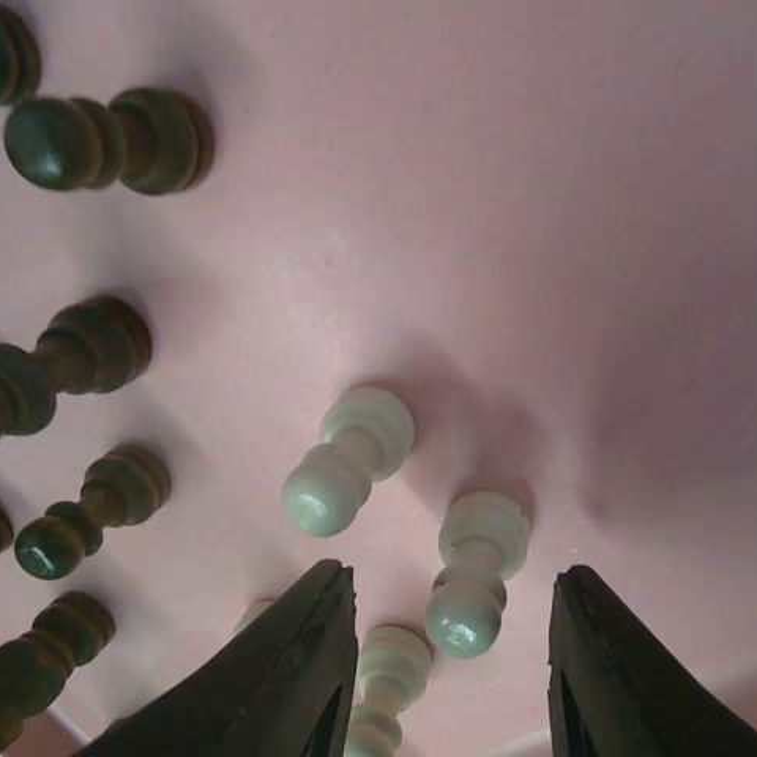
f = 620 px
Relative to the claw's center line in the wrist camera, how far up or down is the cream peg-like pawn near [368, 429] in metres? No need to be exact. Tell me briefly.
Roughly 0.02 meters up.
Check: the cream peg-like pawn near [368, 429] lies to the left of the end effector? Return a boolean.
True
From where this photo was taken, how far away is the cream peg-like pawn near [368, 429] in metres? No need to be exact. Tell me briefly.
Maybe 0.10 meters.
